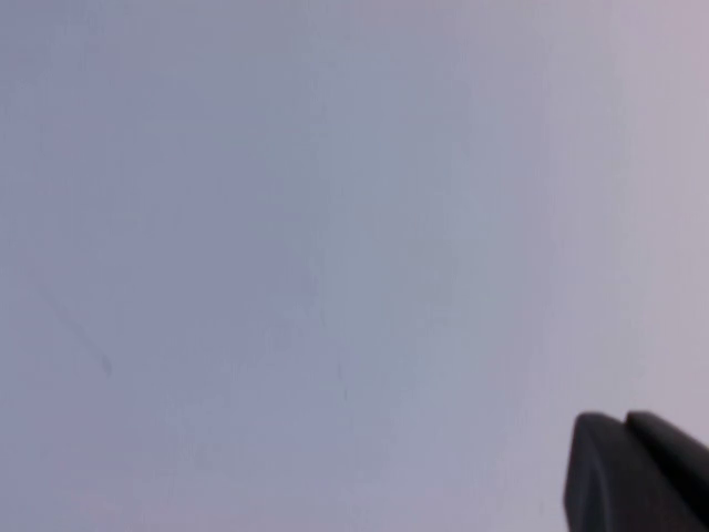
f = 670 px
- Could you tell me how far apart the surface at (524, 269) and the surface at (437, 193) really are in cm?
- Approx. 6.7 cm
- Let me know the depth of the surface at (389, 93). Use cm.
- Approx. 37.3 cm
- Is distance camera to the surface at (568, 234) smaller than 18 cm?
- No
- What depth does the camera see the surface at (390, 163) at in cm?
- Approx. 37.7 cm
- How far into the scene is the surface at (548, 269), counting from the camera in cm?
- Approx. 38.7 cm
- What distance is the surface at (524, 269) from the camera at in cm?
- Approx. 38.7 cm
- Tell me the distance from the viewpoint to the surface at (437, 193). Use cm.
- Approx. 38.0 cm
